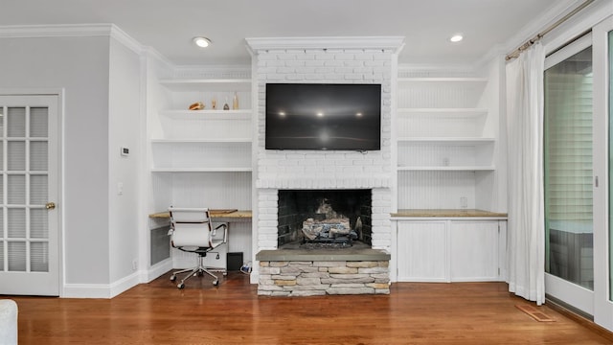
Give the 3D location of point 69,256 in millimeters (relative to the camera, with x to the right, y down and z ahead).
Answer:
(-2337, 826, 3529)

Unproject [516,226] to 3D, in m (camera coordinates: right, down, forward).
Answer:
(2.09, 0.54, 3.55)

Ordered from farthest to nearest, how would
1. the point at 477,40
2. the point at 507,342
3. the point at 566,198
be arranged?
the point at 477,40, the point at 566,198, the point at 507,342

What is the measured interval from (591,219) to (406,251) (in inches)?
67.0

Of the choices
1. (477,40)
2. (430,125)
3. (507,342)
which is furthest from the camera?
(430,125)

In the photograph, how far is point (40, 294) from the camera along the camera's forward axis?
353 centimetres

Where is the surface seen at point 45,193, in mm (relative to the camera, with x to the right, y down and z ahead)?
(-2586, 204, 3547)

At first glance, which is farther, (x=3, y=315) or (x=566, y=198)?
(x=566, y=198)

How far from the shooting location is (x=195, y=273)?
429 cm

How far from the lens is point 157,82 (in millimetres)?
4359

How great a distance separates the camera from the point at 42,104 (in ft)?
11.6

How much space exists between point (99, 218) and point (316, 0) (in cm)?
291

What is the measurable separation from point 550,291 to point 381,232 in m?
1.64

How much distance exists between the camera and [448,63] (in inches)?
179

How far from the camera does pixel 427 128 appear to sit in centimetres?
466

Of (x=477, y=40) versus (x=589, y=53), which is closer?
(x=589, y=53)

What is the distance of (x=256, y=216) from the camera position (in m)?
4.00

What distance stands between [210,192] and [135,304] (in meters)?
1.70

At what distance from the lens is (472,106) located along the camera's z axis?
4621 mm

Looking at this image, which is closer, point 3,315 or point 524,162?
point 3,315

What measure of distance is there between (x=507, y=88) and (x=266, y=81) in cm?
271

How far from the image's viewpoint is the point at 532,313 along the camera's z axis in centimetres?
310

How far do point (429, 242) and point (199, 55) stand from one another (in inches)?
137
